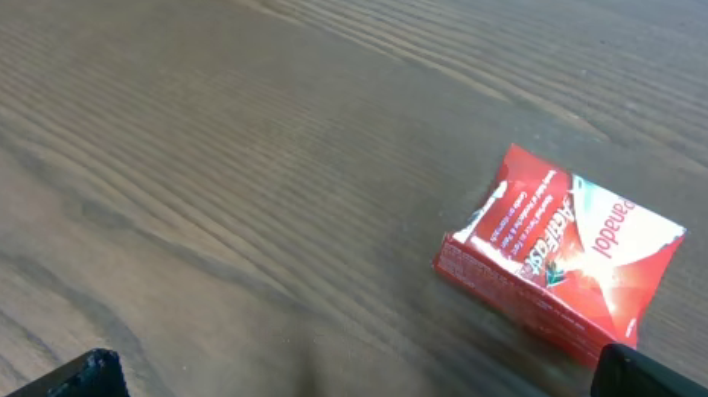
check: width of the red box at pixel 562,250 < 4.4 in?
Yes
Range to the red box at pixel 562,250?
~203 mm
